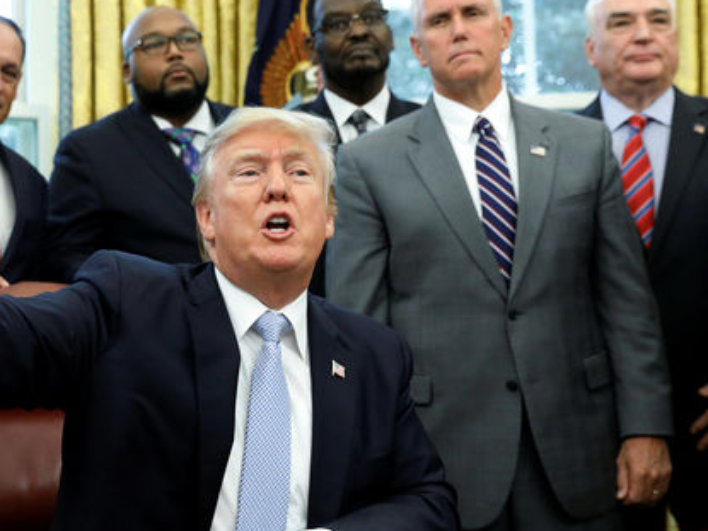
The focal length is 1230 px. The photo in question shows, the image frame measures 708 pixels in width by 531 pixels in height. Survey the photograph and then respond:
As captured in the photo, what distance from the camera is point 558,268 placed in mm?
2786

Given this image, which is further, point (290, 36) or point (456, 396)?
point (290, 36)

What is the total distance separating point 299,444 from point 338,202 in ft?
3.17

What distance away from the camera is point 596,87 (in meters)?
6.04

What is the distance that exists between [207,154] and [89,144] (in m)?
1.54

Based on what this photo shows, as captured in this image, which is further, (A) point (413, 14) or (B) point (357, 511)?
(A) point (413, 14)

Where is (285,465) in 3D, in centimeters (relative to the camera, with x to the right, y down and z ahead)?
(-11, 32, 196)

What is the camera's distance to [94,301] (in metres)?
1.97

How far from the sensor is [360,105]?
3.85 metres

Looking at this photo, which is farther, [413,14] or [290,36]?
[290,36]

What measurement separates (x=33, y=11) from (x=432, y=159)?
3.26 meters

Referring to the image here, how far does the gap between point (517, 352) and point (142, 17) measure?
6.51 feet

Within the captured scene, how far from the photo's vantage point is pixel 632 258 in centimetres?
288

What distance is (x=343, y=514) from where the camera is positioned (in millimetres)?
2005

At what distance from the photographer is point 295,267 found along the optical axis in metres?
2.10

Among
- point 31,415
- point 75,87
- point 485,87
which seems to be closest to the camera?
point 31,415

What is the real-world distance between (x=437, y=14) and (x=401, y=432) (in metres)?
1.31

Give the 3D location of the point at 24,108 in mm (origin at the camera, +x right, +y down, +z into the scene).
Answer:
(-1478, -706, 5416)

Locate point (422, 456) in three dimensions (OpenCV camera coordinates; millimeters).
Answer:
(117, 330, 2141)

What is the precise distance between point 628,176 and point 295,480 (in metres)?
1.70

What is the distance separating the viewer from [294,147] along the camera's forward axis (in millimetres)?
2181

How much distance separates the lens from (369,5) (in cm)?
390

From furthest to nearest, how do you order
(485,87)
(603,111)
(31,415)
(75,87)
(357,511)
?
(75,87)
(603,111)
(485,87)
(31,415)
(357,511)
